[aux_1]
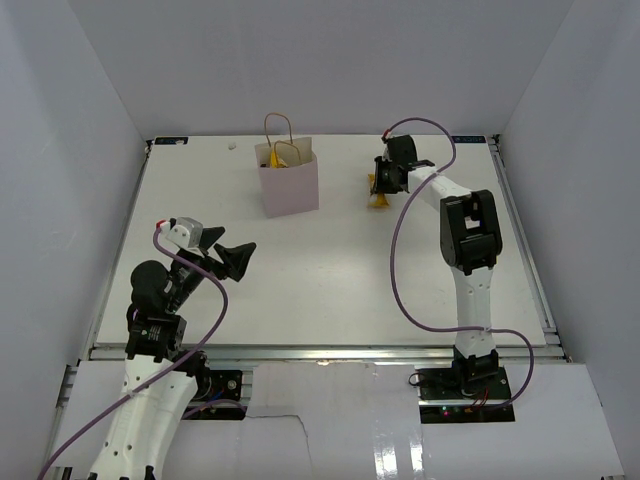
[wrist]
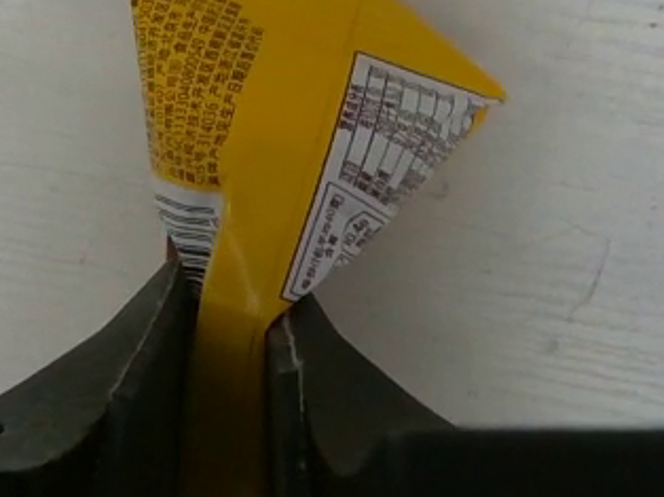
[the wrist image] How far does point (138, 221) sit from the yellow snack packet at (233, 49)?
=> Going straight from the yellow snack packet at (233, 49) to point (138, 221) covers 5.1 cm.
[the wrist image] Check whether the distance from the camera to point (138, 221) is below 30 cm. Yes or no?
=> Yes
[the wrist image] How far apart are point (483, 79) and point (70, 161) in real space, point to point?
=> The actual distance between point (483, 79) and point (70, 161) is close to 8.2 cm.
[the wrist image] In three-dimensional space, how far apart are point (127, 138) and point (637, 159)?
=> Point (127, 138) and point (637, 159) are 9.4 cm apart.
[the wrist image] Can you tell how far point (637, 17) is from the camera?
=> Relative to the camera, point (637, 17) sits at a depth of 14.2 cm.
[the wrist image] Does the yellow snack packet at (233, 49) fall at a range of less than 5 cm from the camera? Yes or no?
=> No
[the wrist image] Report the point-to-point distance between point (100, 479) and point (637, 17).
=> Point (100, 479) and point (637, 17) sit about 11.9 cm from each other.
